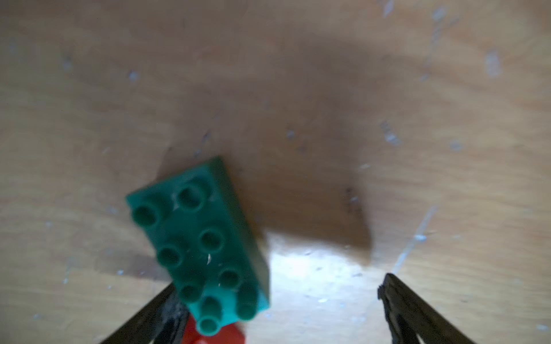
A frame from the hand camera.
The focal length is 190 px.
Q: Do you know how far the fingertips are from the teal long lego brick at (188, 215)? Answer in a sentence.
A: Right now, the teal long lego brick at (188, 215) is 55 millimeters from the gripper tips.
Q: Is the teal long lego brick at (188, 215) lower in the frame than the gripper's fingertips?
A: No.
